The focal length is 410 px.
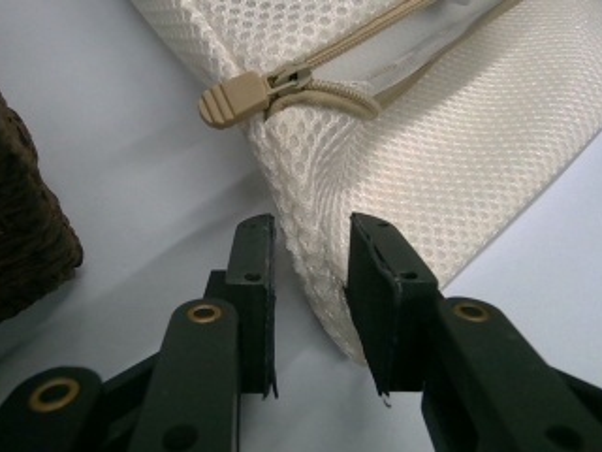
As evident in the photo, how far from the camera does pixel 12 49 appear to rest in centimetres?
12.7

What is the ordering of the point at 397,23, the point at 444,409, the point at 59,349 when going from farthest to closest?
the point at 397,23, the point at 59,349, the point at 444,409

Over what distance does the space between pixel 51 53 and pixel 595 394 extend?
6.53 inches

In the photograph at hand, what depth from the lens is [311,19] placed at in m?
0.11

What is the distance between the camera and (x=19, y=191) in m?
0.07

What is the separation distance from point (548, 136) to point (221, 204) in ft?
0.41

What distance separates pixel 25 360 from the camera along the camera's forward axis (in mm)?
87

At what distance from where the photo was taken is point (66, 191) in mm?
109

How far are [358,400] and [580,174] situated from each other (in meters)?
0.13

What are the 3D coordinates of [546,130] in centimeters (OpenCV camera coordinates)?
(9.1, -3.5, 15.8)

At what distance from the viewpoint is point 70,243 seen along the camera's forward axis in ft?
0.29

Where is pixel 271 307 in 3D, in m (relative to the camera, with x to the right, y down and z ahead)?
(-0.006, 0.016, 0.080)

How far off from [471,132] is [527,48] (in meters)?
0.06

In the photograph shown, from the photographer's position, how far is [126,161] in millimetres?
118

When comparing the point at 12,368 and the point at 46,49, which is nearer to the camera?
the point at 12,368

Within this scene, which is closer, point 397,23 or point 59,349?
point 59,349

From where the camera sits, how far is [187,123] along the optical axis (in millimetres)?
131

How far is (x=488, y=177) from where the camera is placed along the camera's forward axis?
13.8cm

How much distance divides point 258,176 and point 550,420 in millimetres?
97

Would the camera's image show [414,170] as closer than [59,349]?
No

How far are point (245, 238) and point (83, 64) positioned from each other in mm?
95

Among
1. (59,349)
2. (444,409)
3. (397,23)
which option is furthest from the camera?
(397,23)

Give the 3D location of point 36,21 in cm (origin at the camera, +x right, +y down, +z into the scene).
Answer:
(-9.3, -7.2, 13.5)
